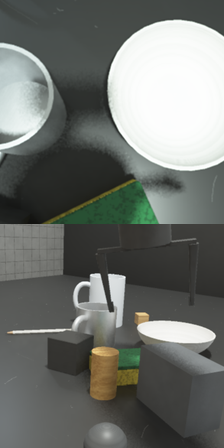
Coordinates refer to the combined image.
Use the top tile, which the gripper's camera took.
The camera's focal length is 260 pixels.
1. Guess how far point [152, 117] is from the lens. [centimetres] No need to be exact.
26 cm
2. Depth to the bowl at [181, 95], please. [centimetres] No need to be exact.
27 cm
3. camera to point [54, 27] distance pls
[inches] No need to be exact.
11 in
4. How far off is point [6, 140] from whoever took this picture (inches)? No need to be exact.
10 in
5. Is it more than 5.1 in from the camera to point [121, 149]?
Yes
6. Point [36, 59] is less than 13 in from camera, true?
Yes
